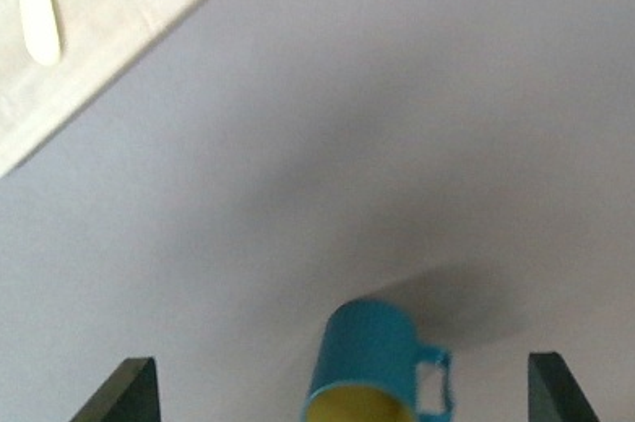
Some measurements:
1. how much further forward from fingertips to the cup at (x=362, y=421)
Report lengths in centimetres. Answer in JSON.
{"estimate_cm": 26.0}
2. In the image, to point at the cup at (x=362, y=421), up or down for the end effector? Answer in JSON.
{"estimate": "down"}
